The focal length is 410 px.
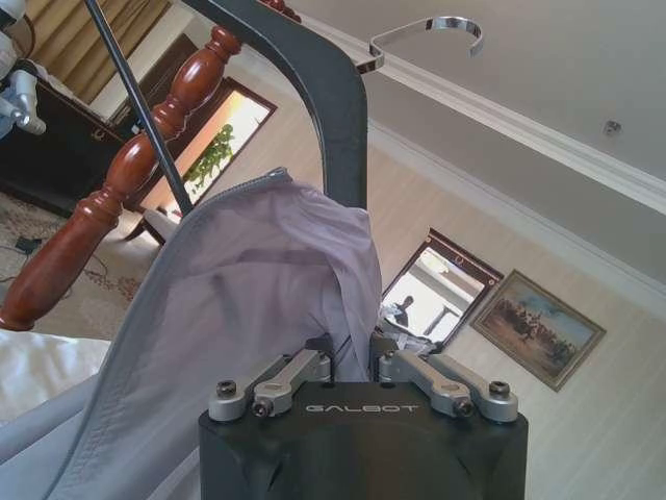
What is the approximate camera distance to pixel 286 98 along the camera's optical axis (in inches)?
189.60

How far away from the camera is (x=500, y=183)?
349.4 centimetres

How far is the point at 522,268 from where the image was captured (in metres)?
3.46

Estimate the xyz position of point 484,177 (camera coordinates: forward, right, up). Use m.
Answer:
(3.601, 1.382, 0.671)

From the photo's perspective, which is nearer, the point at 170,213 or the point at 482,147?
the point at 482,147

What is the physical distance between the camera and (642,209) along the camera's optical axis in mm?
2484

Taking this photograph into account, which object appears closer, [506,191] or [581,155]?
[581,155]

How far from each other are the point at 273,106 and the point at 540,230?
321.4cm

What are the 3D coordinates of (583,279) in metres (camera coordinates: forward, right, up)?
(3.299, 2.079, -0.216)

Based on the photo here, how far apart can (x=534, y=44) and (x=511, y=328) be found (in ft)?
7.07

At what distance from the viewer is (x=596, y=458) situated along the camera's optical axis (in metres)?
2.94

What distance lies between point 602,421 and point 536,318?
85.1cm

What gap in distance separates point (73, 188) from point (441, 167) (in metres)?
3.28

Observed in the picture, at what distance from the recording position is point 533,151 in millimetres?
2734

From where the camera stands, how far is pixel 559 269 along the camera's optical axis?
337.5cm

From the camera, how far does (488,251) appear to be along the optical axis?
3.60 meters

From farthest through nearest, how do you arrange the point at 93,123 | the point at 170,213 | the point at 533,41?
1. the point at 170,213
2. the point at 93,123
3. the point at 533,41

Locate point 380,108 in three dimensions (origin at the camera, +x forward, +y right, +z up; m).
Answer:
(3.884, 0.495, 1.380)

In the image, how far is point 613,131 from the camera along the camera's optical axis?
2.27 metres

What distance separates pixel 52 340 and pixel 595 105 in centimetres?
263.3

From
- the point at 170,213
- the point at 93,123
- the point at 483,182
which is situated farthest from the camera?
the point at 170,213

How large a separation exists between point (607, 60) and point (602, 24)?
0.657ft

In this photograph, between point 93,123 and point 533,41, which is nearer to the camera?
point 533,41
